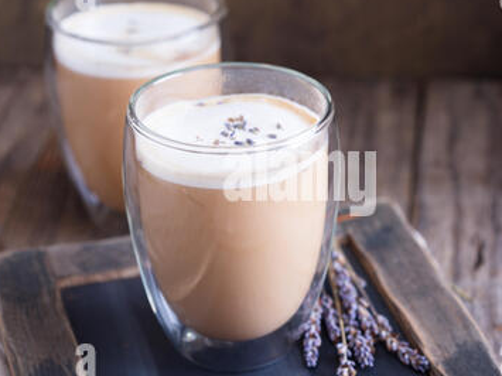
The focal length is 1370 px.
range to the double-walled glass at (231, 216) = 54.4 centimeters
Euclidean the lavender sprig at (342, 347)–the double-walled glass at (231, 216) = 7.7 centimeters
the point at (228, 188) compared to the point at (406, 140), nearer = the point at (228, 188)
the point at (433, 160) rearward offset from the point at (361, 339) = 18.0 centimeters
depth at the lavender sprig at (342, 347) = 57.3 centimeters
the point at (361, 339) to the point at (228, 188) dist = 9.3 centimeters
